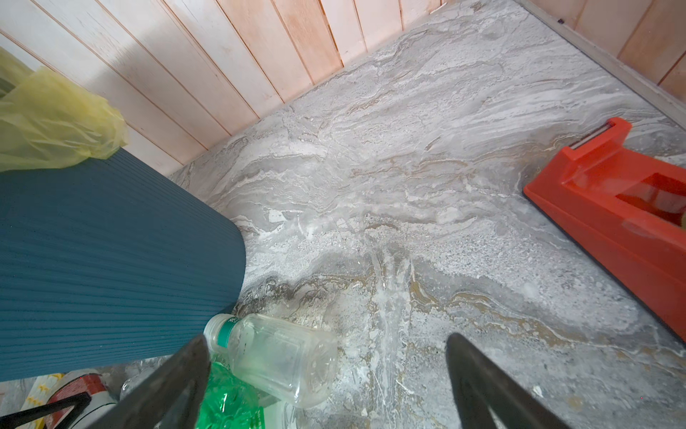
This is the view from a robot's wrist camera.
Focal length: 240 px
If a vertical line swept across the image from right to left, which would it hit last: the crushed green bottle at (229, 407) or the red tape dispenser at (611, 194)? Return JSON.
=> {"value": "the crushed green bottle"}
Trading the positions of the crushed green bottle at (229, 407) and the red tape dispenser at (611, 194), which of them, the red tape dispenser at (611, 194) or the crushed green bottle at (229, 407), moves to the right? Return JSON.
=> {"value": "the crushed green bottle"}
